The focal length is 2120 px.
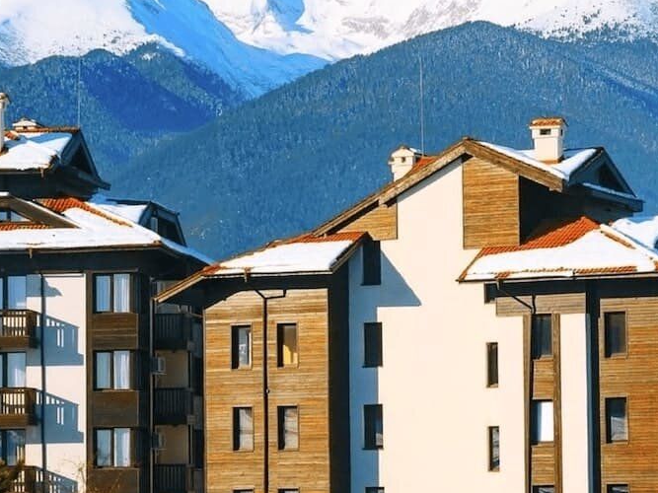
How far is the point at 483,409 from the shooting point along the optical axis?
217 feet

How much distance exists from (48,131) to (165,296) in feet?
43.1

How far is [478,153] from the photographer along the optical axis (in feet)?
222

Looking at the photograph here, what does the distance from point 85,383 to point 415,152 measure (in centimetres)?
1533

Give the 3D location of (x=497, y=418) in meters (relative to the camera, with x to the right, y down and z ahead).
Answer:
(5.24, 5.35, 65.69)

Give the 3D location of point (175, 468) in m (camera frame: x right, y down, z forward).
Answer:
(-5.21, 7.54, 72.11)

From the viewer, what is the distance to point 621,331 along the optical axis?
6387 centimetres

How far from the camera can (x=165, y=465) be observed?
2838 inches

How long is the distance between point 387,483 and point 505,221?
30.0ft

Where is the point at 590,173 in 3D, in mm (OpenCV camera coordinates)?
(8664, -2442, 70083)

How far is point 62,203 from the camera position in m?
74.4

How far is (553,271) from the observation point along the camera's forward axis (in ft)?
208

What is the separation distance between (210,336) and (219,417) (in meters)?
2.62

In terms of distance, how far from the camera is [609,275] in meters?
62.9

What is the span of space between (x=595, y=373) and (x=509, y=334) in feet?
10.3

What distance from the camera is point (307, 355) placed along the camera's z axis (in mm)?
67580

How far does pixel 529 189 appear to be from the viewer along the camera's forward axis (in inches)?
2665

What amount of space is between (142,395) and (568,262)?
16.3m
